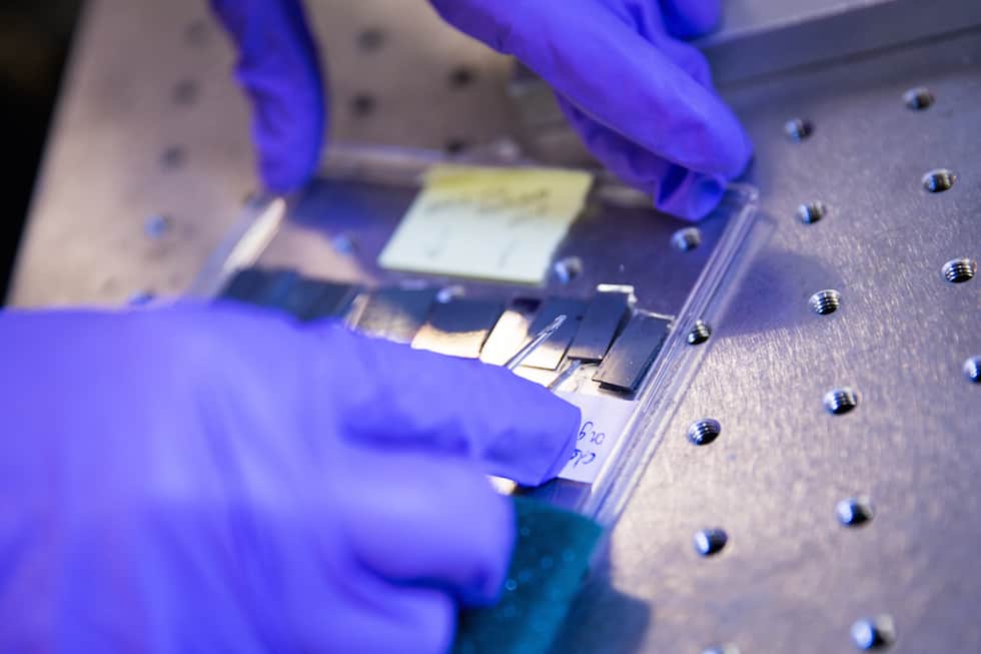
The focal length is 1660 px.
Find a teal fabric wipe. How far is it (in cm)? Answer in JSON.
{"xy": [533, 583], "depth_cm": 26.6}
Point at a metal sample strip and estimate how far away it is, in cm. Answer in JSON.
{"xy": [458, 327], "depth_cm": 31.9}
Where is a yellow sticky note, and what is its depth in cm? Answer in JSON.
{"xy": [486, 221], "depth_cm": 34.6}
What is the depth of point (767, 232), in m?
0.32
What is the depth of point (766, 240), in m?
0.32
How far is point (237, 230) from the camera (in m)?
0.37
